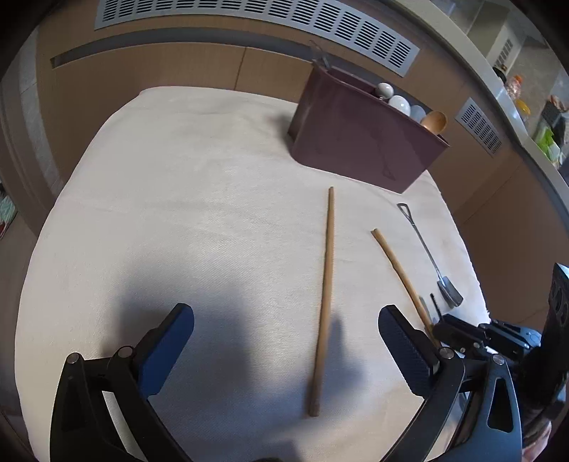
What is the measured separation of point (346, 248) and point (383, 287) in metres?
0.049

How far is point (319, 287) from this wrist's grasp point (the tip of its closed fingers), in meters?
0.037

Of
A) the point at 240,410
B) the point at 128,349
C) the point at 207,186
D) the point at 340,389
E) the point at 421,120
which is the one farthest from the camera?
the point at 421,120

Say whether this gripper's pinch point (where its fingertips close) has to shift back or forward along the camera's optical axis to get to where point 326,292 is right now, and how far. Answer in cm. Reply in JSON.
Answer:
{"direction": "forward", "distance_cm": 2.6}

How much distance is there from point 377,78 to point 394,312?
415 mm

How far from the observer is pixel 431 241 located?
0.241m

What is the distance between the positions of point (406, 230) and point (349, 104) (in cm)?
15.7

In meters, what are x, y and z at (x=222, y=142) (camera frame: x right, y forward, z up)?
(-0.067, 0.213, 0.106)

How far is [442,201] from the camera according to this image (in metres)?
0.308

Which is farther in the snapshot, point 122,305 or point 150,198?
point 150,198

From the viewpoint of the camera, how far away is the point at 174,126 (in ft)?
0.680

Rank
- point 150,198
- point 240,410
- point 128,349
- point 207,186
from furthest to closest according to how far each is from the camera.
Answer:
point 207,186 > point 150,198 > point 240,410 > point 128,349

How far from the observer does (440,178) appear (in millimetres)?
524

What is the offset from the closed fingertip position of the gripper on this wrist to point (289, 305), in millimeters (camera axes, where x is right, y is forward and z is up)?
(3, 12, -9)

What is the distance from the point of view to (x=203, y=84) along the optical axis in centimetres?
29.2

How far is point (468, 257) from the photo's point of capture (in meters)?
0.255

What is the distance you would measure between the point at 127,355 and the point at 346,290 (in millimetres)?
151

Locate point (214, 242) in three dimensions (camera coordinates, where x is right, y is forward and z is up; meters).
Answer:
(-0.051, 0.150, -0.002)

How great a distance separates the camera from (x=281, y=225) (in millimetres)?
177

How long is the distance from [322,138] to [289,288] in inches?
5.89

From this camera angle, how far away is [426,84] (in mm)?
291

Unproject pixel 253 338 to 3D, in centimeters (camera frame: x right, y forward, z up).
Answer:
(-1.9, 12.4, -6.0)

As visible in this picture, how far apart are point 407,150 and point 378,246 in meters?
0.120

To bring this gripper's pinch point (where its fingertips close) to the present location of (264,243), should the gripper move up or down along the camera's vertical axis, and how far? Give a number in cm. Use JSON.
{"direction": "up", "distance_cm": 3.2}

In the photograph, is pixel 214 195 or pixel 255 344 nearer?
pixel 255 344

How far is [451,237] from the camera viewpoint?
0.839 feet

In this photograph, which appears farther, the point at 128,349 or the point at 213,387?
the point at 213,387
